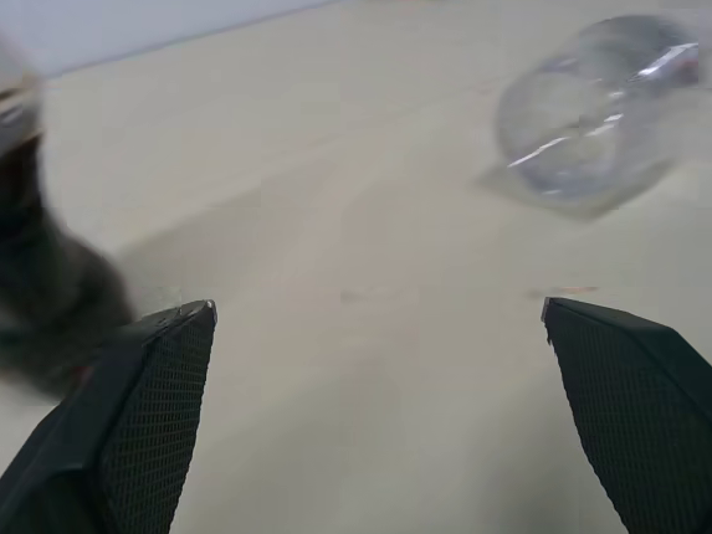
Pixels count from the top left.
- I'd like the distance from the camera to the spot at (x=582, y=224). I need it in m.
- around 0.217 meters
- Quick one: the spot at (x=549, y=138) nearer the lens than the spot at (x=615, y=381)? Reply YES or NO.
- NO
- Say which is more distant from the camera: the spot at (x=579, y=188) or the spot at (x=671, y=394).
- the spot at (x=579, y=188)
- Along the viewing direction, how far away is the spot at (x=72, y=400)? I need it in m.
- around 0.063 meters
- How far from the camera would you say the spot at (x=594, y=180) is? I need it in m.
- around 0.233 meters
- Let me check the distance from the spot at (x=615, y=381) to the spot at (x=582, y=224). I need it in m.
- around 0.154 meters
